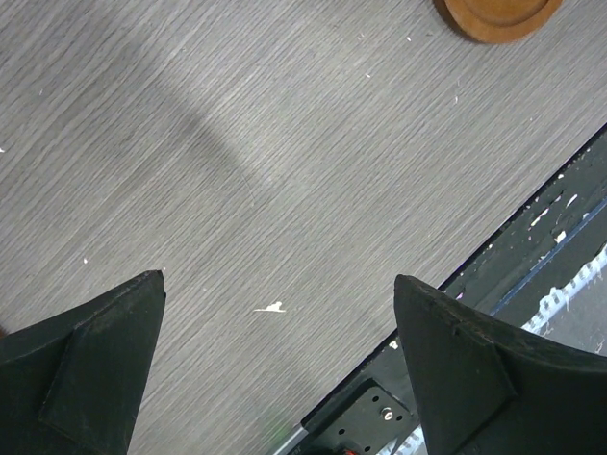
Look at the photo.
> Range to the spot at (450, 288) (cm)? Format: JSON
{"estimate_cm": 35.3}
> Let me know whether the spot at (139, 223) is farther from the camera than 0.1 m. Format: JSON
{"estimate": true}
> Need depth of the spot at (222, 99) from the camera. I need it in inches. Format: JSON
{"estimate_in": 9.3}
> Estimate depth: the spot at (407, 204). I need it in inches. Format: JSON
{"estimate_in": 12.1}
